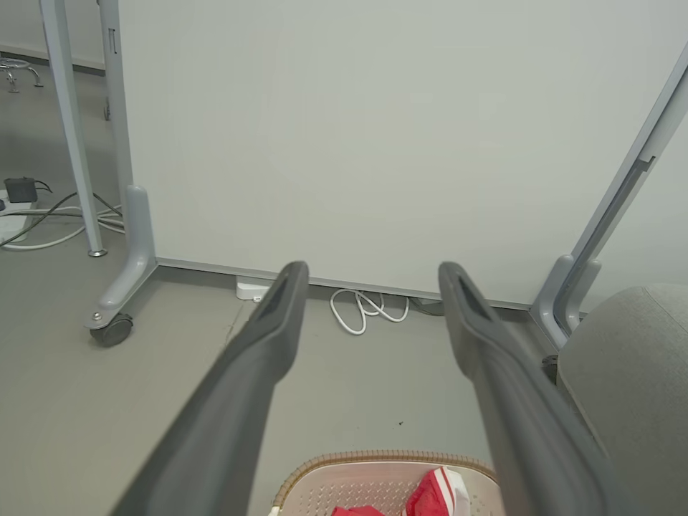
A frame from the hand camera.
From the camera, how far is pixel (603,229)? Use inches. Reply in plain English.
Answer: The z-distance from the camera to pixel (603,229) is 28.6in.
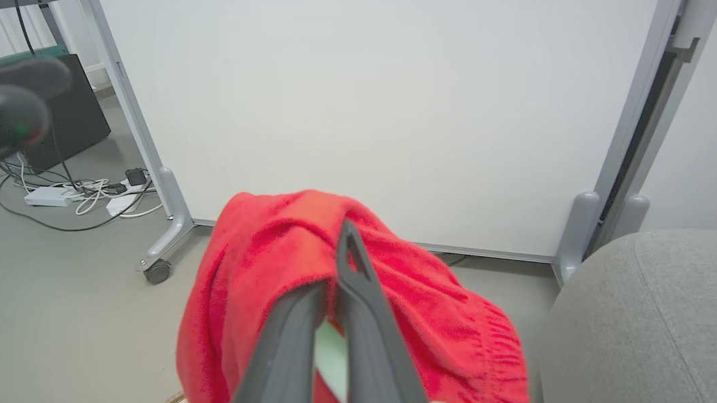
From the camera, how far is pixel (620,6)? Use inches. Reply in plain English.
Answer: The z-distance from the camera to pixel (620,6) is 18.1in.
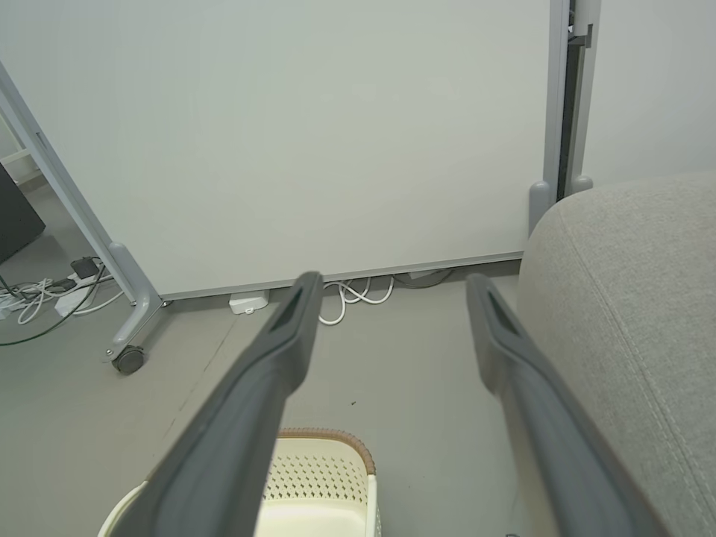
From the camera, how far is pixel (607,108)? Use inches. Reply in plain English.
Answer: The z-distance from the camera to pixel (607,108) is 22.5in.
